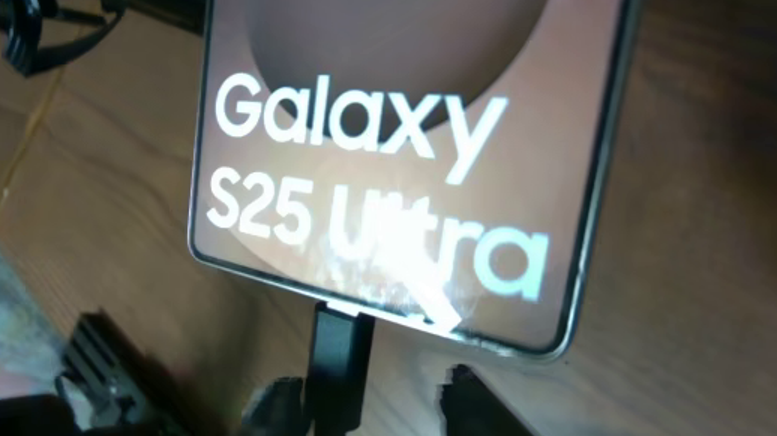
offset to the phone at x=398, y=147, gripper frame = right: 0.7 cm / up: 5.1 cm / forward: 0.6 cm
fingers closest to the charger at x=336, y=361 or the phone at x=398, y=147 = charger
